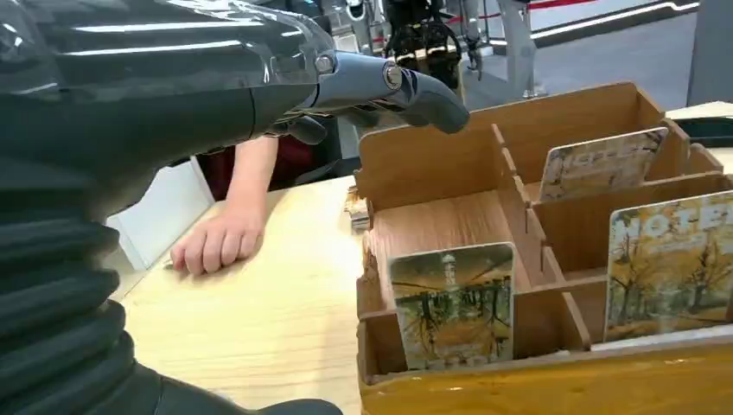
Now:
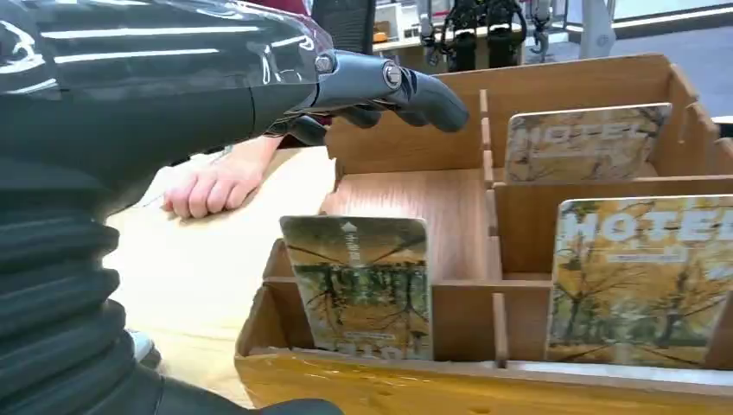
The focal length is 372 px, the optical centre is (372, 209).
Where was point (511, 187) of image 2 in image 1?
[545, 204]
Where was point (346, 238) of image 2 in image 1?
[445, 267]
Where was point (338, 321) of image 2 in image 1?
[431, 341]
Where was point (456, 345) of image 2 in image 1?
[532, 342]
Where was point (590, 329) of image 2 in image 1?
[639, 308]
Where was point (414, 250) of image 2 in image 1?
[501, 268]
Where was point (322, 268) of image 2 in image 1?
[421, 297]
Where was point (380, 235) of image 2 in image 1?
[473, 261]
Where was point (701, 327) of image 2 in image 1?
[721, 291]
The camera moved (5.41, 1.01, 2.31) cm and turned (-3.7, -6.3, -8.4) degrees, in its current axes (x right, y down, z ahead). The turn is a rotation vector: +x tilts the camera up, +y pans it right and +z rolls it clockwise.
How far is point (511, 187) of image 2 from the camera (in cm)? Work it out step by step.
In image 1: (545, 204)
Lens distortion: small
Without the rotation = (545, 204) rotated by (3.7, 6.3, 8.4) degrees = (598, 209)
Parallax in x = 598 - 511 = 87 px
Pixels from centre = 598 - 372 = 226 px
Depth = (focal length * move right - pixels from centre * move ahead) / parallax = (372 * 5.41 - 226 * 2.31) / 87 = (2012.52 - 522.06) / 87 = 1490.46 / 87 = 17.1 cm
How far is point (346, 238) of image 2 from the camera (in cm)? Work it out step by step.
In image 1: (445, 267)
Lens distortion: small
Without the rotation = (445, 267) rotated by (3.7, 6.3, 8.4) degrees = (480, 257)
Parallax in x = 480 - 346 = 134 px
Pixels from centre = 480 - 372 = 108 px
Depth = (focal length * move right - pixels from centre * move ahead) / parallax = (372 * 5.41 - 108 * 2.31) / 134 = (2012.52 - 249.48) / 134 = 1763.04 / 134 = 13.2 cm
